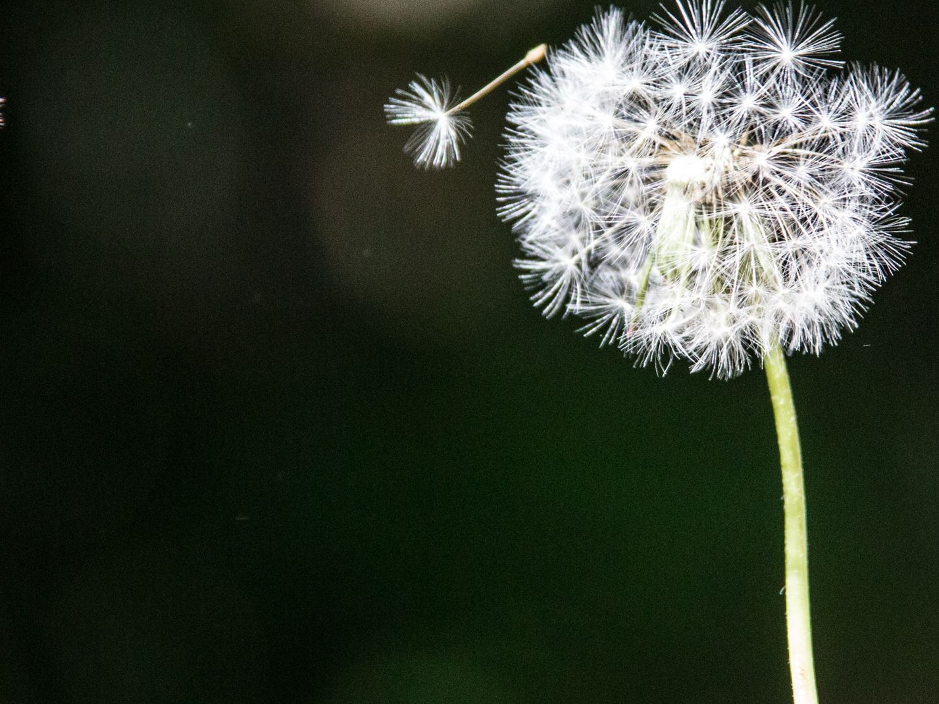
quick check: the white fluffy seed head @ column 708, row 180 or the floating dandelion seed @ column 442, row 114 closer to cam?
white fluffy seed head
gripper aperture needed for the floating dandelion seed @ column 442, row 114 (cm)?
1
If you measured the floating dandelion seed @ column 442, row 114 with a tape, what would you get along its longest side (cm)?
2
